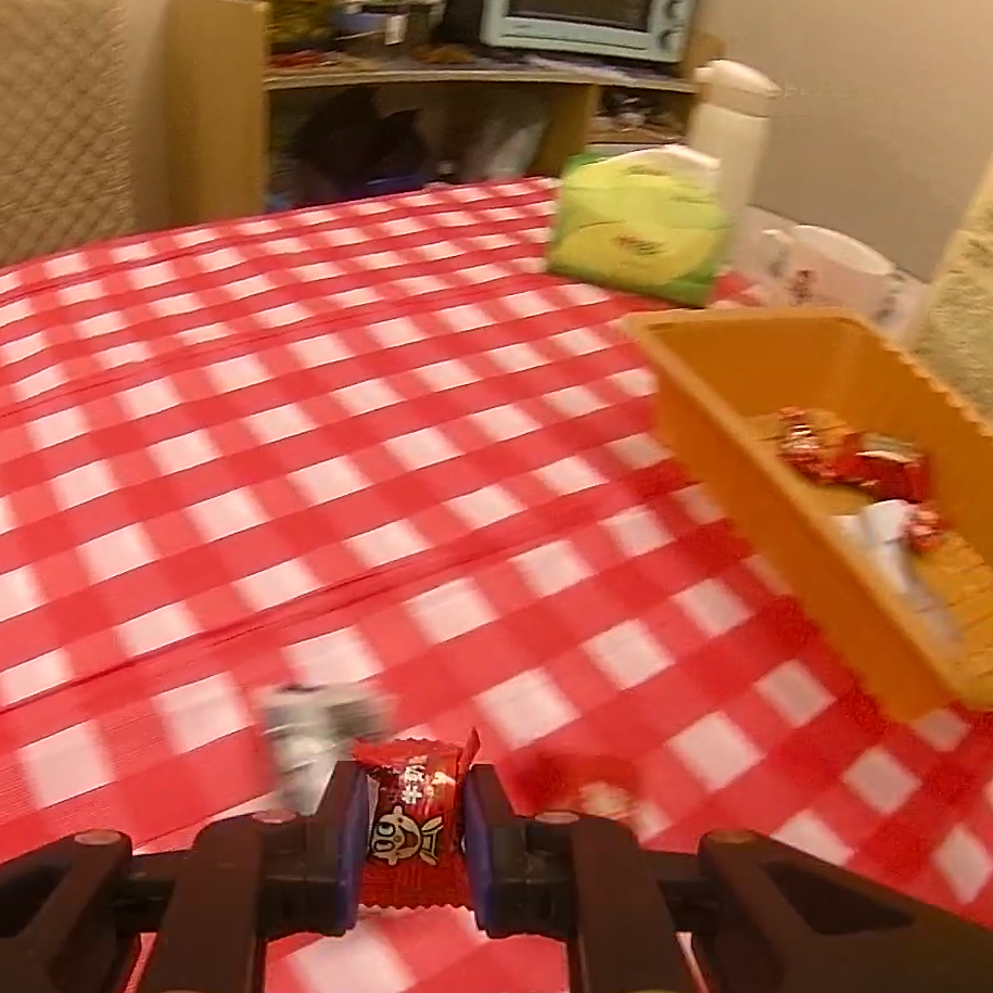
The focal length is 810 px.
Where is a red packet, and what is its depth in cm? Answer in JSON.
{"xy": [412, 864], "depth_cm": 13.3}
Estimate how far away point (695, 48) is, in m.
1.23
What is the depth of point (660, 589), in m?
0.36
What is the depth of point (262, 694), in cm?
28.0
